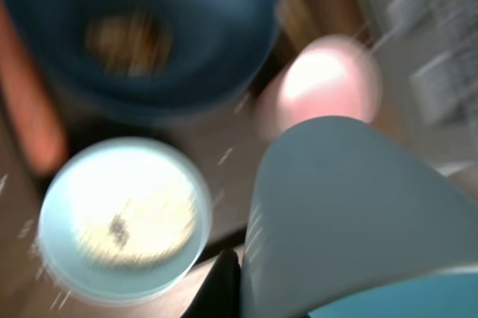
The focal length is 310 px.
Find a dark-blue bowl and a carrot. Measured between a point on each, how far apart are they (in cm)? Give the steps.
Dark-blue bowl: at (218, 18), depth ≈ 28.4 cm
Carrot: at (38, 126), depth ≈ 22.5 cm
Offset across the image ≈ 16.7 cm
Depth offset = 28.4 - 22.5 = 5.9 cm
Distance = √(offset across the image² + depth offset²) = √(16.7² + 5.9²) = 17.7 cm
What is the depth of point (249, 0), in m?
0.274
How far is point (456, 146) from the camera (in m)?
0.298
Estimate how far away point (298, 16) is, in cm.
31.2
